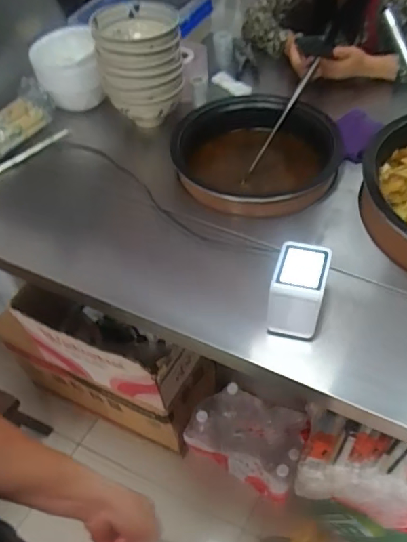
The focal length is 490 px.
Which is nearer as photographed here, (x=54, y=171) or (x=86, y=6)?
(x=54, y=171)

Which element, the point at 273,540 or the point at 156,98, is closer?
the point at 273,540

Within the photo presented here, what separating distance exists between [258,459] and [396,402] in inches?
26.51

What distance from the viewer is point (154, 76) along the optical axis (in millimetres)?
1135

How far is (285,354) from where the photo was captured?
2.648 feet

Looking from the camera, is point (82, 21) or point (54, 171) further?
point (82, 21)

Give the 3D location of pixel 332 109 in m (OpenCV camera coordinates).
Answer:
(0.316, -0.366, 1.276)

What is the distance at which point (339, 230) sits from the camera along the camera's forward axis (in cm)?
103.1

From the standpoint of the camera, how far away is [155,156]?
1.125 m

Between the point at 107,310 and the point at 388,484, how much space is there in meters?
0.656

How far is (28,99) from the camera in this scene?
1.275 metres

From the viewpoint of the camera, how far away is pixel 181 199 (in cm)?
106.9

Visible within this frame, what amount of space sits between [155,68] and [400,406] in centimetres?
82.9

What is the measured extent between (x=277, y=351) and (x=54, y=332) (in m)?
0.561

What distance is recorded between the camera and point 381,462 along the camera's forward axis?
3.058 ft

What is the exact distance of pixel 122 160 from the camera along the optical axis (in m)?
1.161

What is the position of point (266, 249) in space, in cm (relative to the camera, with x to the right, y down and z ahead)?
(12.2, -2.8, 94.8)

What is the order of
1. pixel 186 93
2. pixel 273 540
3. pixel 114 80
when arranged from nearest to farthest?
pixel 273 540 < pixel 114 80 < pixel 186 93

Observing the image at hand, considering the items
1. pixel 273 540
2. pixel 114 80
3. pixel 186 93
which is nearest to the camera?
pixel 273 540

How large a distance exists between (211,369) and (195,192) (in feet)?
1.804

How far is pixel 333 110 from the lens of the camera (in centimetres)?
127.7

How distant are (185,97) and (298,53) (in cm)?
29.0

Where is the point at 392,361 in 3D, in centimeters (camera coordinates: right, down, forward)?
(31.7, 15.6, 78.6)
